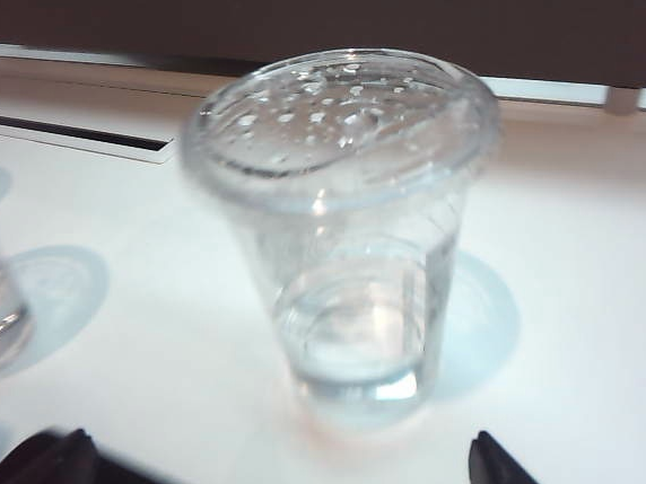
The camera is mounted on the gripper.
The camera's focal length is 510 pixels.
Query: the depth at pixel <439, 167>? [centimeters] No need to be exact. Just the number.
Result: 34
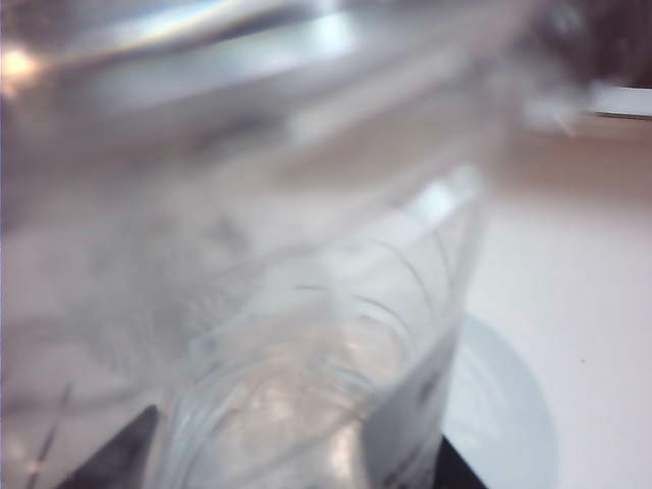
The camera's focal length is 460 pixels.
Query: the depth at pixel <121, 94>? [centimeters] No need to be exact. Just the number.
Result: 26
